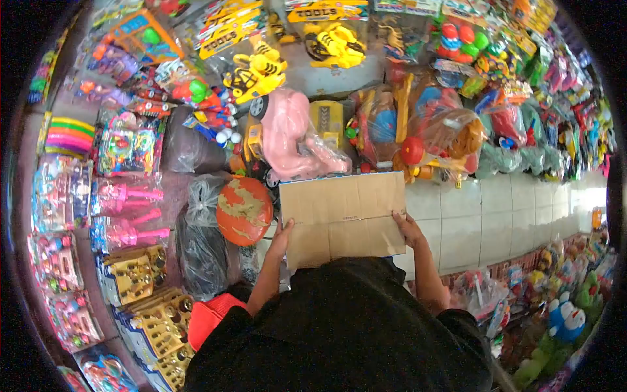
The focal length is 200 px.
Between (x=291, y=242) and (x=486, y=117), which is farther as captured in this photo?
(x=486, y=117)

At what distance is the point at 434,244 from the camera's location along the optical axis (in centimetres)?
127.8

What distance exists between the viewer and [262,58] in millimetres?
473

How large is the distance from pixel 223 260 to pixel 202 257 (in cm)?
17.8

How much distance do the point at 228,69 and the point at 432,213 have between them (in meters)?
1.430

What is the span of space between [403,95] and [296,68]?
2.203 feet

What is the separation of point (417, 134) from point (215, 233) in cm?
134.6

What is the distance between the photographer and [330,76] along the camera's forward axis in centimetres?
112.0

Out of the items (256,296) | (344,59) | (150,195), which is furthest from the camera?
(150,195)

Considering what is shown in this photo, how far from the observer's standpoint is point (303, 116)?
974mm

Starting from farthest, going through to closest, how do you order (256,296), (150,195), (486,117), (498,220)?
(498,220) → (486,117) → (150,195) → (256,296)

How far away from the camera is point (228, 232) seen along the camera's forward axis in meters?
0.968

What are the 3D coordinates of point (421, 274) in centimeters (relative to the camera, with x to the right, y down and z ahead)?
(28.0, 19.2, 45.4)

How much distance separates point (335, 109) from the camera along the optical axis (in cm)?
107.5

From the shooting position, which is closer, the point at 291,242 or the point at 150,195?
the point at 291,242

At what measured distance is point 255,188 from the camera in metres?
0.943

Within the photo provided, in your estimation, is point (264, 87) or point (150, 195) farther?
point (150, 195)

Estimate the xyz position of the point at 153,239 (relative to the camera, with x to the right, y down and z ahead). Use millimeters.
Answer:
(-883, 207, 810)

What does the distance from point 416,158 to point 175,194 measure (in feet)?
4.999

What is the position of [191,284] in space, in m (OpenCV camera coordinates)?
(-0.813, 0.538, 1.043)

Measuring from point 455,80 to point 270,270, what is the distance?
1103mm

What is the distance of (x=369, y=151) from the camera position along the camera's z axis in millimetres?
1137

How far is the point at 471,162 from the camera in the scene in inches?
28.76
